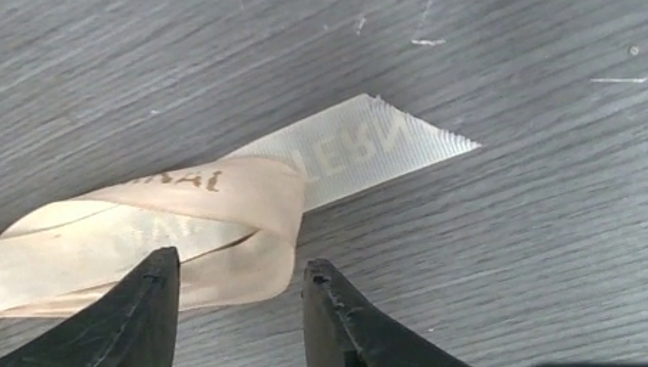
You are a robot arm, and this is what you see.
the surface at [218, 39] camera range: 184 millimetres
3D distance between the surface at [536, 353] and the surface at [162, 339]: 102 millimetres
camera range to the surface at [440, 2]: 169 millimetres
